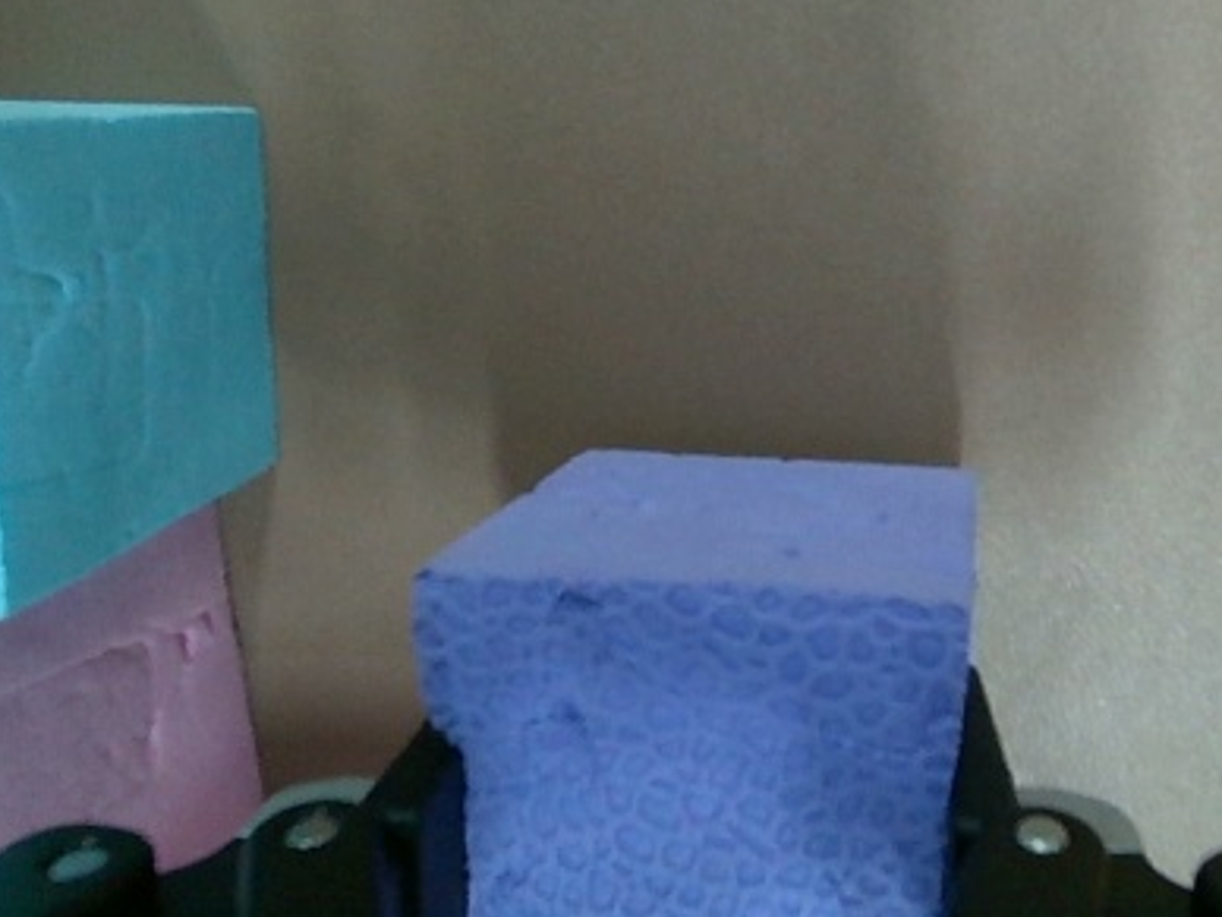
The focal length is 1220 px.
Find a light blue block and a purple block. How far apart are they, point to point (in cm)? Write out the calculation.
Light blue block: at (26, 376), depth ≈ 14.4 cm
Purple block: at (694, 660), depth ≈ 12.5 cm
Difference in the image plane ≈ 8.6 cm
Depth difference = 14.4 − 12.5 = 1.9 cm
Straight-line distance = √(difference in the image plane² + depth difference²) = √(8.6² + 1.9²) = 8.8 cm
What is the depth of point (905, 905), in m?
0.12
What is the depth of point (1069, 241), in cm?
18.2
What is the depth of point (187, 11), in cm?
19.0
